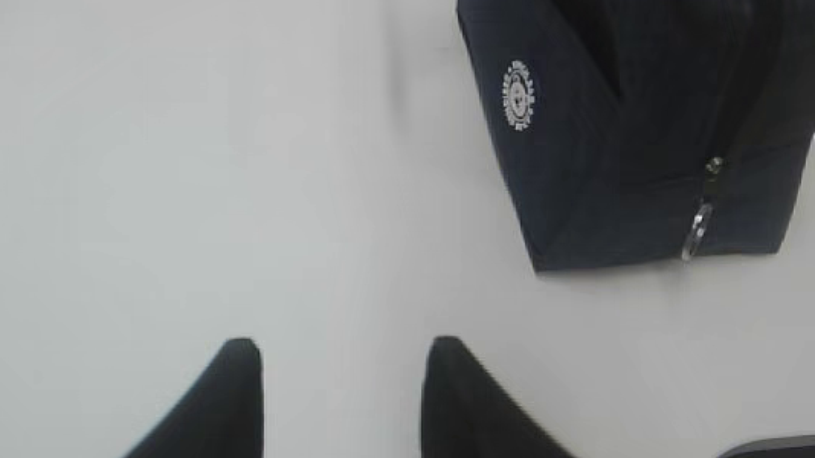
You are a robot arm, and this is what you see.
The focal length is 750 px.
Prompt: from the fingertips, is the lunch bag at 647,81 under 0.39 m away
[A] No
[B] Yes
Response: B

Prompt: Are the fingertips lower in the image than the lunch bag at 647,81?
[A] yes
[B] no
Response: A

